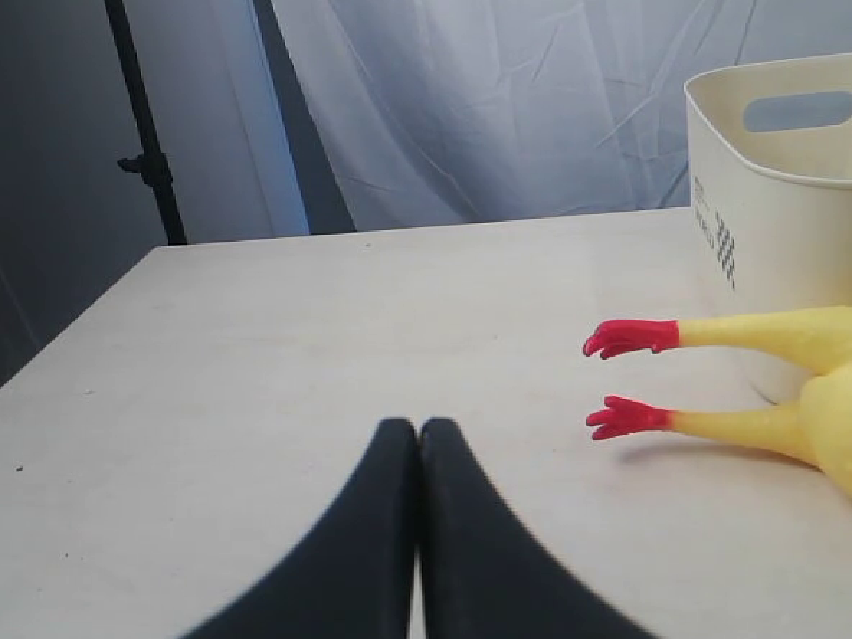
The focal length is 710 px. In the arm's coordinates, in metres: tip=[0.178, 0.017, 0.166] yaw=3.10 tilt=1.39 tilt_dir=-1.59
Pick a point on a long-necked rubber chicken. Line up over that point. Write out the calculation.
Long-necked rubber chicken: pixel (825, 429)
Spot straight below the gripper: below the image
Offset right in the image ~ 0.165 m
Offset up in the image ~ 0.153 m
Image right, in the arm's axes = (cos(yaw), sin(yaw)) = (cos(3.10), sin(3.10)) = (-0.999, 0.042)
Image up, in the arm's axes = (-sin(yaw), cos(yaw)) = (-0.042, -0.999)
Move = offset right * image right + offset up * image up = 0.165 * (-0.999, 0.042) + 0.153 * (-0.042, -0.999) = (-0.171, -0.146) m
New position = tip + move = (0.178, 0.017) + (-0.171, -0.146) = (0.007, -0.129) m
Length of the move = sqrt((-0.171)**2 + (-0.146)**2) = 0.225 m
Lined up to begin with (within 0.02 m)? 0.225 >= 0.02, so no
